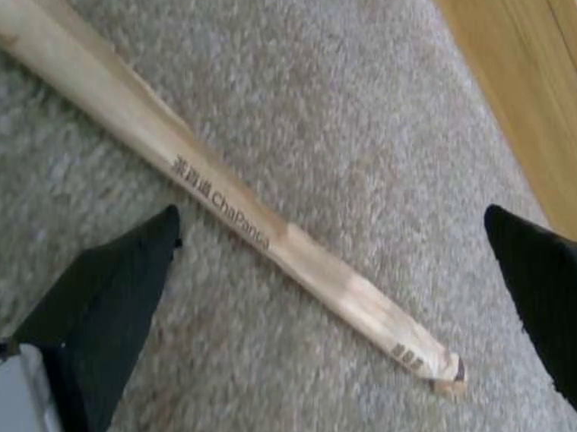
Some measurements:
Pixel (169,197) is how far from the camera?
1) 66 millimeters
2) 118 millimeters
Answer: 2)
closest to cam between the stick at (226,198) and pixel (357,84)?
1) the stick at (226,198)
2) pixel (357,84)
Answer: 1)
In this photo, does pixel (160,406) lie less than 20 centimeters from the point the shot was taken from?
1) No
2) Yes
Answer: 2)
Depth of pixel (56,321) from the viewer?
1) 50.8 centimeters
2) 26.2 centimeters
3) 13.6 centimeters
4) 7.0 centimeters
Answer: 4)
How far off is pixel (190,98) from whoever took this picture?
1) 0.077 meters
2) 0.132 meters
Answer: 2)
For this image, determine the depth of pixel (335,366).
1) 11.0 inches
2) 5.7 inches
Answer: 2)
